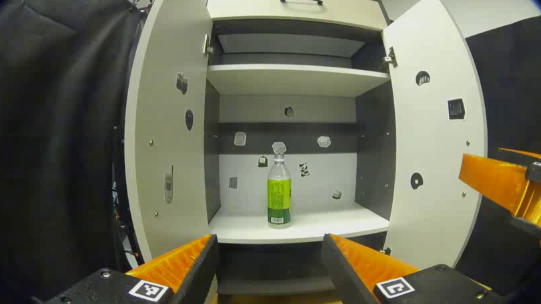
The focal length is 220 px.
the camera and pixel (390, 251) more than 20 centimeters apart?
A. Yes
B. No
A.
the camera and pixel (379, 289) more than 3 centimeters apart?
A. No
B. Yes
B.
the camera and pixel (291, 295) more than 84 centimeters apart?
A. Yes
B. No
B.
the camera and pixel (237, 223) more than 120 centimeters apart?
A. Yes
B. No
B.
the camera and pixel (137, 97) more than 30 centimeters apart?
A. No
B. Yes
A.
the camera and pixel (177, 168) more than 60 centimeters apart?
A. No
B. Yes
A.
